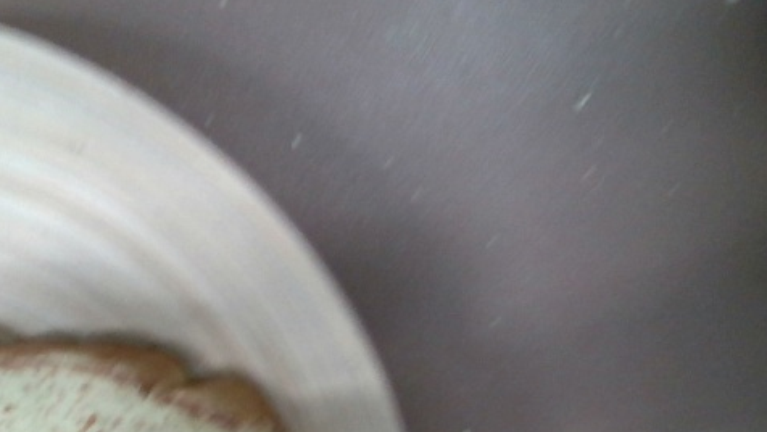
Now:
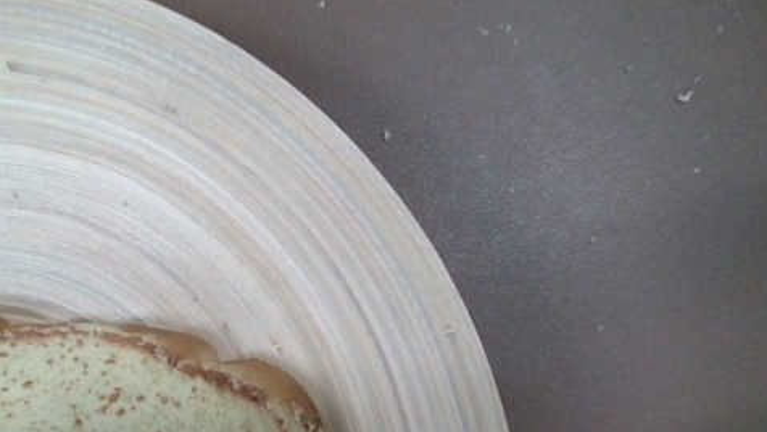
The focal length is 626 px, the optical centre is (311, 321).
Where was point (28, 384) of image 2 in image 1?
[7, 409]
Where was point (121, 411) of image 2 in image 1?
out of view
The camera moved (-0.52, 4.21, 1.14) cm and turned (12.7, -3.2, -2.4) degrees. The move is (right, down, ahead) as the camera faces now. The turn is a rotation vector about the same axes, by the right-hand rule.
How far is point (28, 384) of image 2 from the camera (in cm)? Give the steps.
Match in image 1: (7, 409)
Lens distortion: small
Without the rotation = (7, 409) rotated by (-12.7, 3.2, 2.4) degrees = (27, 540)
Parallax in y = 540 - 384 = 156 px
Pixels from centre = 540 - 321 = 219 px
Depth = (focal length × move down - pixels from centre × move ahead) / parallax = (626 × 4.21 - 219 × 1.14) / 156 = (2635.46 - 249.66) / 156 = 2385.8 / 156 = 15.3 cm
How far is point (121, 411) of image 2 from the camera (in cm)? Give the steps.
Match in image 1: out of view, so can't triangulate
Depth ≈ 14.5 cm
